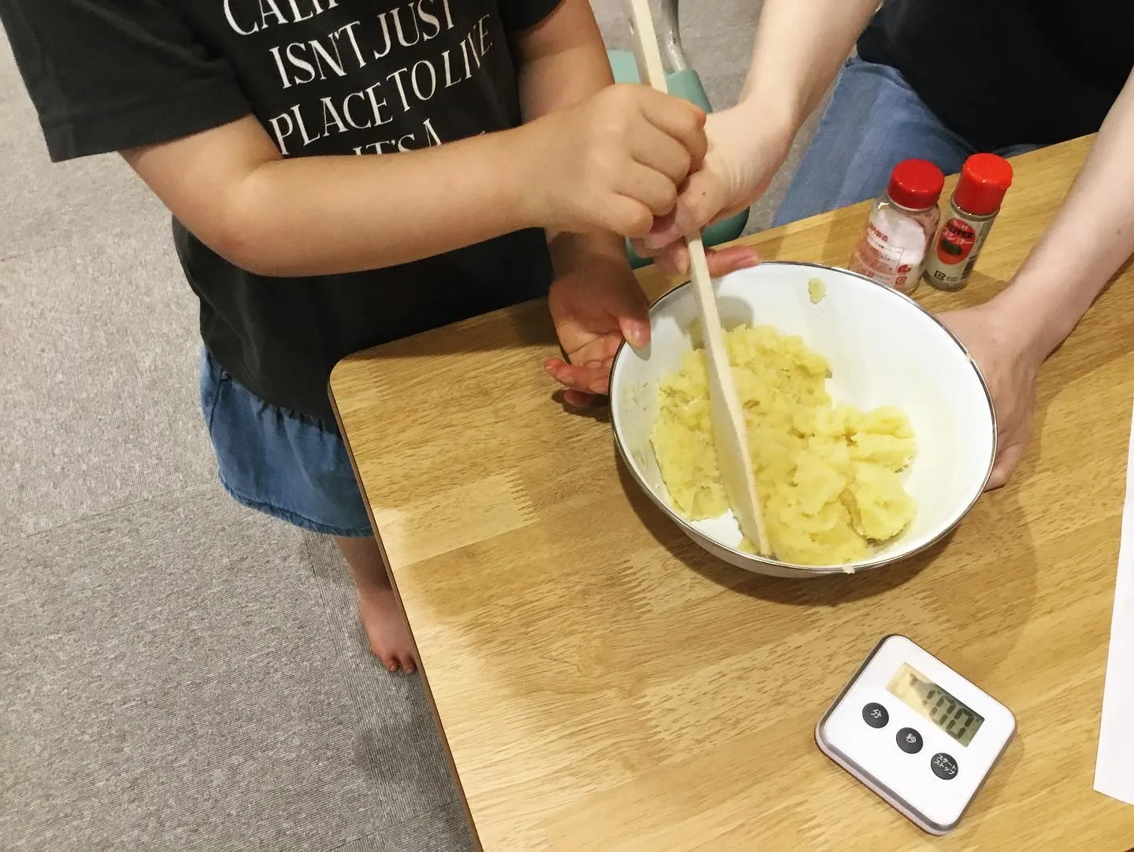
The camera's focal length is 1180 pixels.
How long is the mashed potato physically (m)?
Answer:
~0.147 m.
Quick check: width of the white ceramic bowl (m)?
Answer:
~0.204 m.
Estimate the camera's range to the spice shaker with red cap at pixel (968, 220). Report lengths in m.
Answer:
~0.662 m.
